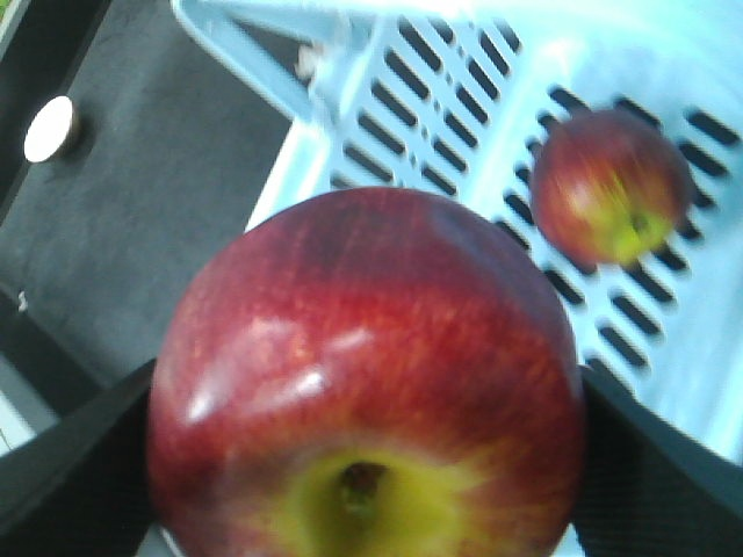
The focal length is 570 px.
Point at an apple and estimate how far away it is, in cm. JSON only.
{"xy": [367, 395], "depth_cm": 8.0}
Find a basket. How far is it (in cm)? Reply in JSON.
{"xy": [432, 95], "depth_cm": 29.7}
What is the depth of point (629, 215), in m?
0.25
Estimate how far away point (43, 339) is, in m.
0.59
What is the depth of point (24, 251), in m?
0.69
